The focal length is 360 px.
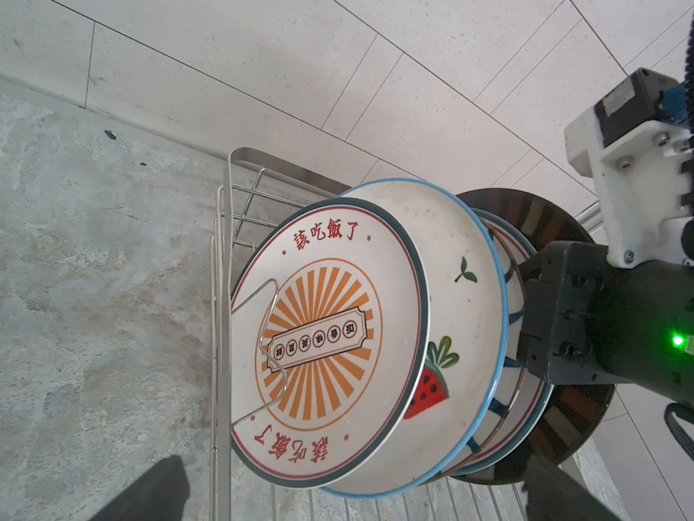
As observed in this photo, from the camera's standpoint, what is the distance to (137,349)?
0.27m

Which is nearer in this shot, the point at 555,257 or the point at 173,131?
the point at 555,257

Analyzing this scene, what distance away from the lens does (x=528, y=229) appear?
0.29m

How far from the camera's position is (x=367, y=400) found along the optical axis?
0.21m

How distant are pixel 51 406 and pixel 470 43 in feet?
1.61

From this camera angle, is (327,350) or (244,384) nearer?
(327,350)

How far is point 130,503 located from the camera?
7.3cm

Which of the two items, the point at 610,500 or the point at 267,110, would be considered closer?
the point at 267,110

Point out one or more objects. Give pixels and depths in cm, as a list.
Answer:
- blue-rimmed watermelon plate (464, 318): 21.8 cm
- orange sunburst (319, 339): 24.7 cm

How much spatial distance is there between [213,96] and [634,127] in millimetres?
384

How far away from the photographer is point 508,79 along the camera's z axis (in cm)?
45.6

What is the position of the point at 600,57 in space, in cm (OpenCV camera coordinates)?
(32.0, -23.7, 45.2)

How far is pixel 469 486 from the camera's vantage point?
37.5 centimetres

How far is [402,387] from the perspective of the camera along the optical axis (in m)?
0.19

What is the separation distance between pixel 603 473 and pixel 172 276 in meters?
0.67

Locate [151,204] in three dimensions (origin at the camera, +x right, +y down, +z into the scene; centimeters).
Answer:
(-18.5, -4.9, 34.6)

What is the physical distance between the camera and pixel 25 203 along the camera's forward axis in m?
0.28

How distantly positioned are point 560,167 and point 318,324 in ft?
1.80
